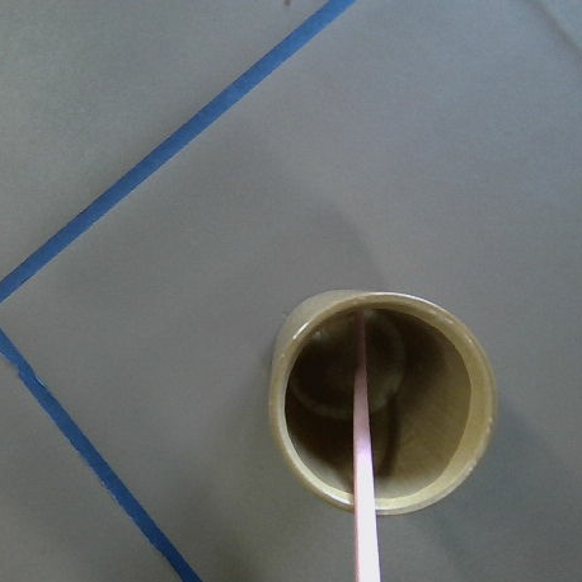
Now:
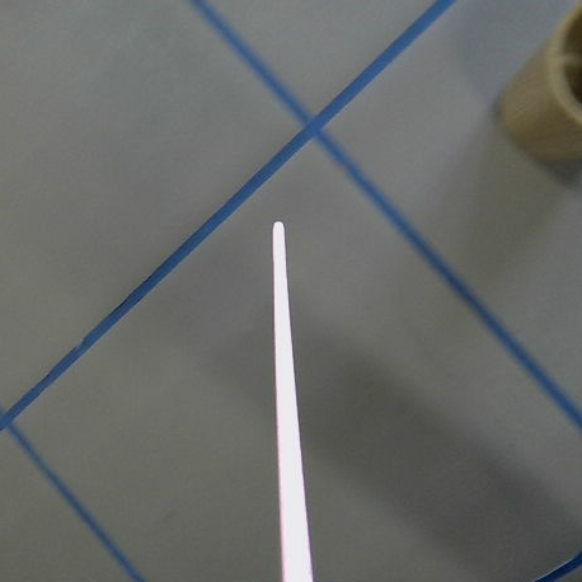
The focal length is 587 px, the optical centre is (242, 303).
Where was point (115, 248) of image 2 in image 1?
out of view
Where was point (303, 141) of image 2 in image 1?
out of view
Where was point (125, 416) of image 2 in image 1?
out of view
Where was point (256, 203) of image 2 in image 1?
out of view
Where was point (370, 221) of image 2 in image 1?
[41, 441]
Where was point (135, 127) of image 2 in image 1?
out of view
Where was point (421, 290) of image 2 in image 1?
[104, 534]
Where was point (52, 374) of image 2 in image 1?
out of view
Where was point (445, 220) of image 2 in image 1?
[134, 445]
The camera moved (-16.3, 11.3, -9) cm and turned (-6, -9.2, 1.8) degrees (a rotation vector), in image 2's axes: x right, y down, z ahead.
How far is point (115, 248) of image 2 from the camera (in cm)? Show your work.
Match in image 1: out of view, so can't triangulate
Depth: about 51.8 cm
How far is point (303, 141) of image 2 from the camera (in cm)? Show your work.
Match in image 1: out of view, so can't triangulate
Depth: about 47.3 cm
